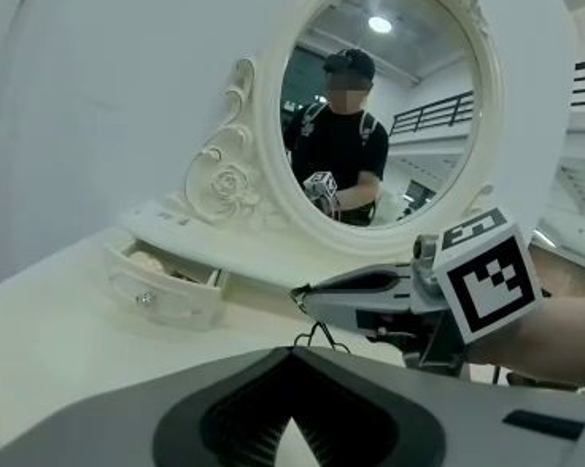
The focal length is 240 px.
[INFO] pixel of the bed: not in the image
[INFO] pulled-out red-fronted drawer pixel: not in this picture
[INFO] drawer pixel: column 161, row 281
